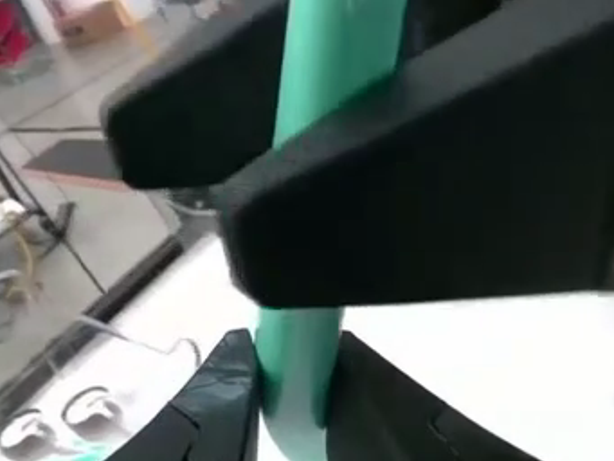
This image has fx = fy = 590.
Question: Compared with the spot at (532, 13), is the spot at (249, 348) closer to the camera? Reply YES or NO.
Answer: NO.

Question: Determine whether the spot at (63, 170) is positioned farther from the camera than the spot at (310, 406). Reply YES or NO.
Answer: YES.

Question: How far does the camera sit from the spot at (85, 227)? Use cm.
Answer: 271.9 cm.

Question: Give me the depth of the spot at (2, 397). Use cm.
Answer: 44.8 cm.

